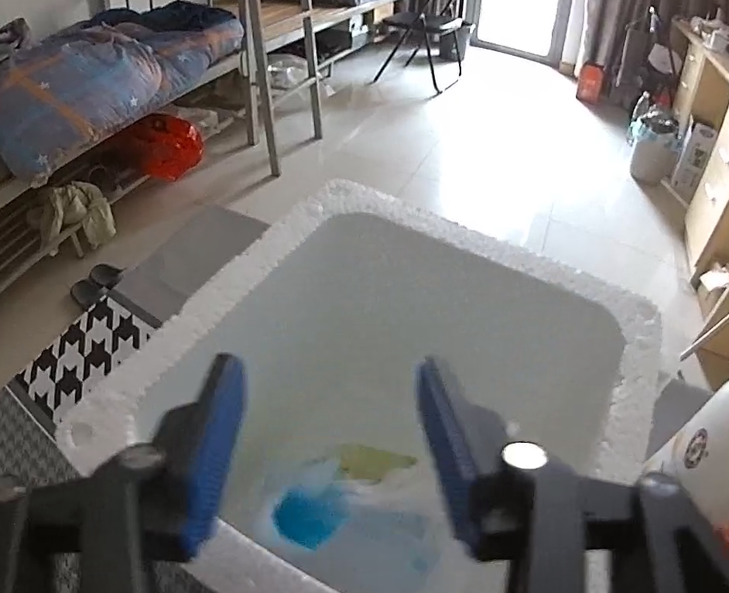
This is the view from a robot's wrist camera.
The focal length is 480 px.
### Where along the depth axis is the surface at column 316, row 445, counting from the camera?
26.6 cm

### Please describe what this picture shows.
The picture shows a gripper with two open jaws above an open foam container containing blue and yellow-green items, in a tiled room with a bed, a folding chair and wooden drawers.

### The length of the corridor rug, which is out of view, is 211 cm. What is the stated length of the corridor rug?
The stated length of the corridor rug is 211 cm.

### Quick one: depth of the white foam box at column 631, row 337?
17.2 cm

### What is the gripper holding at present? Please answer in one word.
Nothing

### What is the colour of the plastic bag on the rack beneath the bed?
The plastic bag is red.

